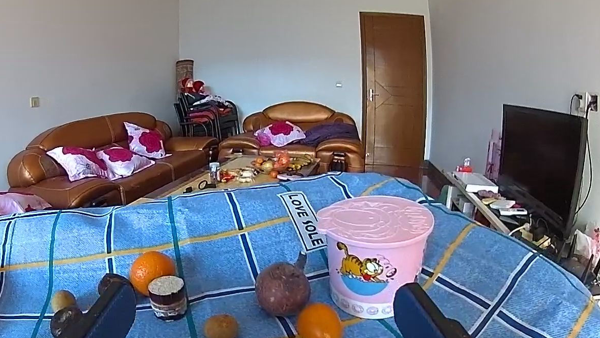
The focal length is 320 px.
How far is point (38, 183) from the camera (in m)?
1.883
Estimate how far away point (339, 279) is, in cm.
26.0
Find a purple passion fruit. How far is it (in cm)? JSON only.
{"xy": [283, 289], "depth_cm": 24.9}
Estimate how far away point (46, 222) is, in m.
0.331
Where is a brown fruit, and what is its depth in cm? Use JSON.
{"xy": [221, 328], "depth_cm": 22.8}
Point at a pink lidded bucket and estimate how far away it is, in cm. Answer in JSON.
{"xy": [374, 253], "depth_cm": 22.7}
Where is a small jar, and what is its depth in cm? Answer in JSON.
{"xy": [168, 296], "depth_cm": 25.3}
